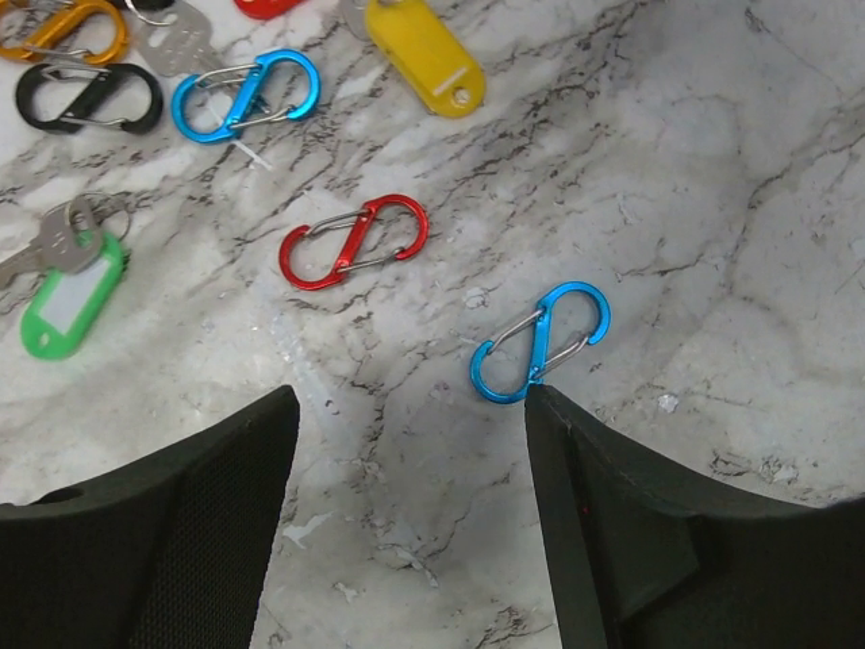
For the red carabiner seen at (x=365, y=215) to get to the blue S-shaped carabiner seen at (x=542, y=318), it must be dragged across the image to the right.
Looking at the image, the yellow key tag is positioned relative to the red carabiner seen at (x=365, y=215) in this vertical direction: up.
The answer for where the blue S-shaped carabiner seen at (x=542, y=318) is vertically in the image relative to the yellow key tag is down.
